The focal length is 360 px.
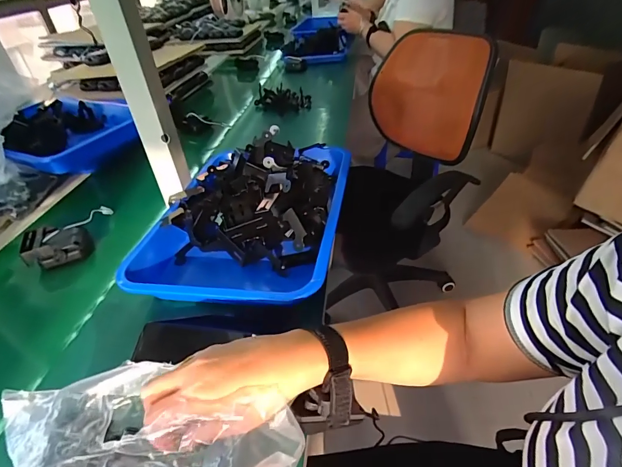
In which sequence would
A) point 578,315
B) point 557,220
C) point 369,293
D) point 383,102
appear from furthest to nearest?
point 557,220
point 369,293
point 383,102
point 578,315

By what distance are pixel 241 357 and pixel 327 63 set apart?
120.7cm

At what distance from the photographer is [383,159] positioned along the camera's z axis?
1.78 metres

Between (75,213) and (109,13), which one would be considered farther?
(75,213)

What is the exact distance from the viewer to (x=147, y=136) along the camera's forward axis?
1.828 ft

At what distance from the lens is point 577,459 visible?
223 millimetres

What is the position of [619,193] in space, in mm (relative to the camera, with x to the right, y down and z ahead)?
(1084, -139, 1283)

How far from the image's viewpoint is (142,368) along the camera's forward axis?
1.222 ft

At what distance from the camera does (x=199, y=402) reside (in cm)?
26.9

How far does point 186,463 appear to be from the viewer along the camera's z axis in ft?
0.83

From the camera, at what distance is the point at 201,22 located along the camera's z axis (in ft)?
5.74

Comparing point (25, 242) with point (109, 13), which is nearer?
point (109, 13)

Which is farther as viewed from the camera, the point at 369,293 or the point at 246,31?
the point at 246,31

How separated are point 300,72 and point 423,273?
0.85 m

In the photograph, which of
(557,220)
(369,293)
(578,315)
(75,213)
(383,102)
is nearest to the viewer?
(578,315)

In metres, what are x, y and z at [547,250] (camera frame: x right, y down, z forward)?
(0.972, 0.072, 1.499)

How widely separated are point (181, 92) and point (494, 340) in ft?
3.66

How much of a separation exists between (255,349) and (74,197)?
2.259 ft

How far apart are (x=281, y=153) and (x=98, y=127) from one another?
56.0 centimetres

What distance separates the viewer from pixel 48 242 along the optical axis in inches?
22.05

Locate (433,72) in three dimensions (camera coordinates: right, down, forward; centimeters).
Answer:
(39.8, -52.3, 118.8)

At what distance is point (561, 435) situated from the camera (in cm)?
24.0

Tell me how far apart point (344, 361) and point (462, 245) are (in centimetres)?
140.3
